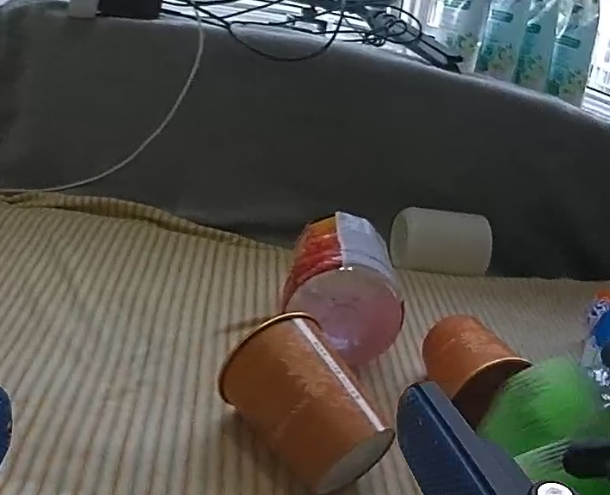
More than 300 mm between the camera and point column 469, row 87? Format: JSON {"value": true}
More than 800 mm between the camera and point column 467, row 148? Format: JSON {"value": false}
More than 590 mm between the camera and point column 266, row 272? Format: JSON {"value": false}
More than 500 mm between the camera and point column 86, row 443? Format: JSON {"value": false}
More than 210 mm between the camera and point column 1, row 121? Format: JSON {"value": true}
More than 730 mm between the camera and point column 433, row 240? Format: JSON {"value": false}
